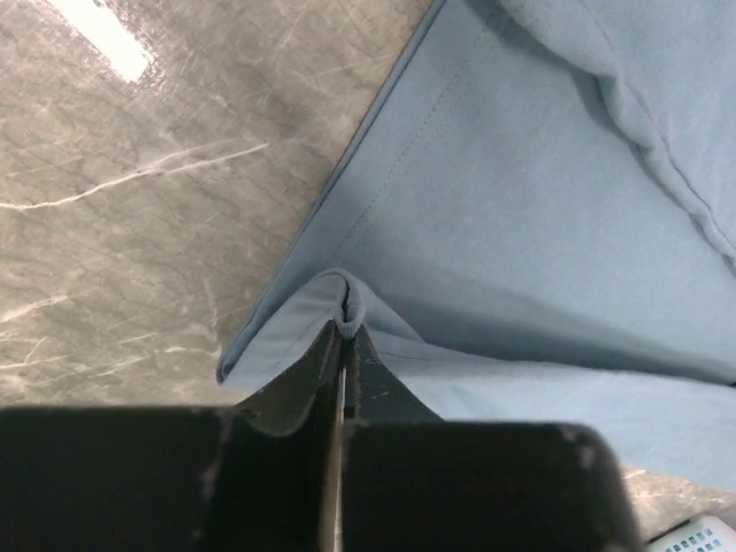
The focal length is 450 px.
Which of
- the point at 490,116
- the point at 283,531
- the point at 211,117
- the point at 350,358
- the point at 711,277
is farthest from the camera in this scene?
the point at 711,277

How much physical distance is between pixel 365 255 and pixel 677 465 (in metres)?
0.41

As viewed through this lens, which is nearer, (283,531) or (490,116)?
(283,531)

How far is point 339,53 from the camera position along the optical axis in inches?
5.65

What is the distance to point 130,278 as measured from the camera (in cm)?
17.4

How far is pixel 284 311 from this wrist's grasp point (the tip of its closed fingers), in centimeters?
5.9

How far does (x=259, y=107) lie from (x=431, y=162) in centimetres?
6.7

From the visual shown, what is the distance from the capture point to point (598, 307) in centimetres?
25.4

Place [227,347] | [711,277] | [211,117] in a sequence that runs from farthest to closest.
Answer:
[711,277] > [227,347] > [211,117]

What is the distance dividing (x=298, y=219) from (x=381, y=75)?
6.1cm

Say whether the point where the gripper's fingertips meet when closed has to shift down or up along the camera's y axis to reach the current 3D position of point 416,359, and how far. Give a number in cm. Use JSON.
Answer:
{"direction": "down", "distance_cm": 2.6}

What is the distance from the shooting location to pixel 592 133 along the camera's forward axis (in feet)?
0.60

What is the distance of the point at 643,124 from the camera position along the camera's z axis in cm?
18.0

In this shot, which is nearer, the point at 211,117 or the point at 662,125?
the point at 211,117

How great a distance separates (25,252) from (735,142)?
0.30 metres

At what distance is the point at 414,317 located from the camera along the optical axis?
22.4 cm

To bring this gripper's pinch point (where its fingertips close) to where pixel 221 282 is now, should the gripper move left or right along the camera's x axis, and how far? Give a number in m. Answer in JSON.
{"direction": "left", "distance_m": 0.054}

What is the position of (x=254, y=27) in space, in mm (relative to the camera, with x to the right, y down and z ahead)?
(-33, -75, 133)

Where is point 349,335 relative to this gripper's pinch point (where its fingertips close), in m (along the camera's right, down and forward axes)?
(0.001, -0.001, -0.014)

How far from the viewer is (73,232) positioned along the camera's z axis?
0.16 metres

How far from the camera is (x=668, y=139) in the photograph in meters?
0.19

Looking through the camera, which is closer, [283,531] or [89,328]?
[283,531]

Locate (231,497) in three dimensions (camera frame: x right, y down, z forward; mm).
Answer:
(-12, 20, 41)

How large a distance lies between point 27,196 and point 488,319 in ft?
0.67

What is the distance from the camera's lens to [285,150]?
15.8 centimetres

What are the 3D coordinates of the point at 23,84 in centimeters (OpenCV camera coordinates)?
(-9.9, -5.6, 12.9)

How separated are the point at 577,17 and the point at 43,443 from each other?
0.582ft
